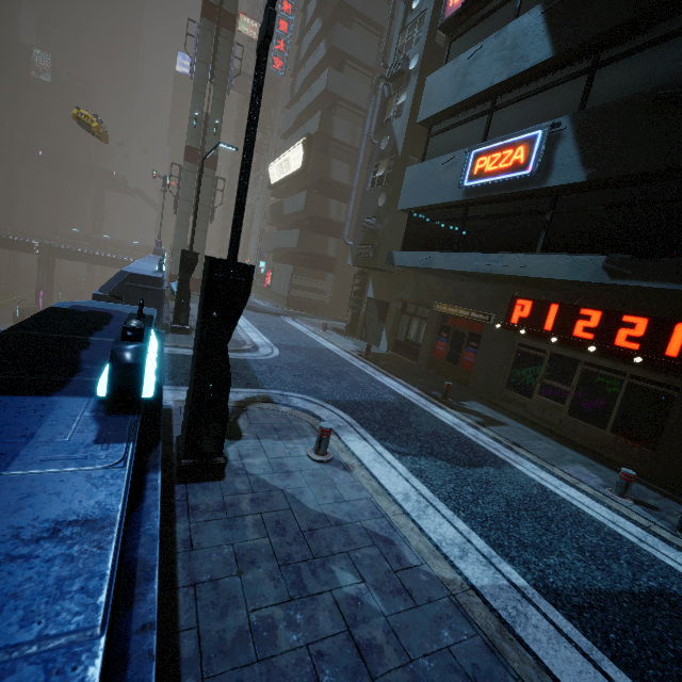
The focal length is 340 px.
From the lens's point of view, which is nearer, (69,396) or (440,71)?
(69,396)

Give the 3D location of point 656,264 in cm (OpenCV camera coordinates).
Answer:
(538, -130, 580)

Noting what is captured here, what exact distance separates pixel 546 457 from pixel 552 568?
13.5 ft

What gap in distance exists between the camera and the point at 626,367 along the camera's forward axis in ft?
28.4

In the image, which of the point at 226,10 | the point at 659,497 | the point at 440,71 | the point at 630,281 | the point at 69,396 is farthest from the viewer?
the point at 226,10

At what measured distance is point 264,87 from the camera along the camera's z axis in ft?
170

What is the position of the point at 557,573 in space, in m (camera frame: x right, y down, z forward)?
(2.79, 3.00, 4.39)

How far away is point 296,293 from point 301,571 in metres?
26.5

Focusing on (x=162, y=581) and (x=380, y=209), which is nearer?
(x=162, y=581)

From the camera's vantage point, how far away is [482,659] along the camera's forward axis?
3.11 metres

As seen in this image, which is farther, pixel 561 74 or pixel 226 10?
pixel 226 10

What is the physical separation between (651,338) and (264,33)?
968 cm

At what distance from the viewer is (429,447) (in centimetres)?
739

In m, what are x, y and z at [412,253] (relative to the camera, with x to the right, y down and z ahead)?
(2.44, -2.98, 11.58)

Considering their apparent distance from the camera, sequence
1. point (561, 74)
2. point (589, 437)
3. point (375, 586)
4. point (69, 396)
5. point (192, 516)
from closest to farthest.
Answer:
1. point (69, 396)
2. point (375, 586)
3. point (192, 516)
4. point (561, 74)
5. point (589, 437)

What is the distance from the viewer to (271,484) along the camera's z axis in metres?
4.98

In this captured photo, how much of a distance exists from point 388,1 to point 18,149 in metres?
92.7

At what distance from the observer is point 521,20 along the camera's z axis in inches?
342

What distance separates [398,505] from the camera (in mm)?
5152

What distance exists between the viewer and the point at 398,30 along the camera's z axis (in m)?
16.7

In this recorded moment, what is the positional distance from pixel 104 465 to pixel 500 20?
45.6 feet

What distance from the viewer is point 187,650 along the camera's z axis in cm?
270

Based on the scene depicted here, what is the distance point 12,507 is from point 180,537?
2959 mm
